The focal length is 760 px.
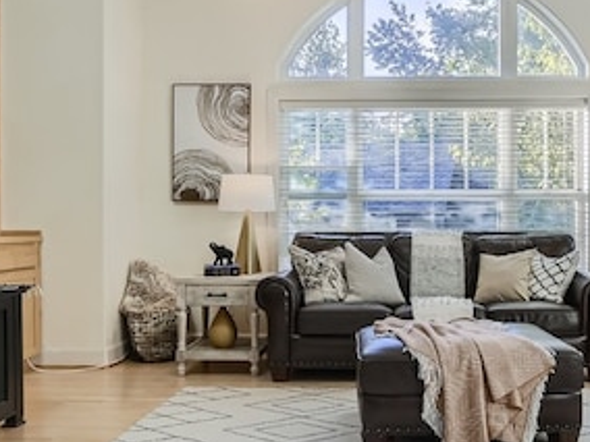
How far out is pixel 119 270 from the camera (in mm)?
5750

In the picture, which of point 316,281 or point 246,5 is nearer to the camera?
point 316,281

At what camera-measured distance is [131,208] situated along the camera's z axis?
19.7 ft

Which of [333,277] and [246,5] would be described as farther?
[246,5]

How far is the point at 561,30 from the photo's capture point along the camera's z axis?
580 centimetres

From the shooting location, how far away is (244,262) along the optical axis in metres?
5.76

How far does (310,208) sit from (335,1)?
1.64 m

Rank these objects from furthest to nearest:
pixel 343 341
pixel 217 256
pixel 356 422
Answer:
pixel 217 256, pixel 343 341, pixel 356 422

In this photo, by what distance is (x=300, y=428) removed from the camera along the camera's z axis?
3713 millimetres

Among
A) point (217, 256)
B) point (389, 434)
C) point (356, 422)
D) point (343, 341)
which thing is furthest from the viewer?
point (217, 256)

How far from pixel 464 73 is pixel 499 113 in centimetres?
42

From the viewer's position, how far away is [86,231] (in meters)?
5.50

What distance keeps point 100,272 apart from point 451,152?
8.97 feet

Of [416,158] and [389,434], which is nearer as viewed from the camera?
[389,434]

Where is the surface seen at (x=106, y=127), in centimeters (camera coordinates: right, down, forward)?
(-127, -64, 553)

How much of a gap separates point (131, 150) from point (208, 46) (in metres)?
1.01

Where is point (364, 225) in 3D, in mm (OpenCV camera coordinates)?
(562, 34, 6016)

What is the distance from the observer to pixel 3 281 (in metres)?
5.23

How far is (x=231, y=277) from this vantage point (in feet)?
17.5

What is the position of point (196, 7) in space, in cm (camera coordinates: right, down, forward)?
(-75, -168, 619)

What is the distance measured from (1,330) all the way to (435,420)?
84.8 inches

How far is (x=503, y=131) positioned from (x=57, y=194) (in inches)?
130

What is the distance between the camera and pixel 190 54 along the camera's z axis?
6.19m
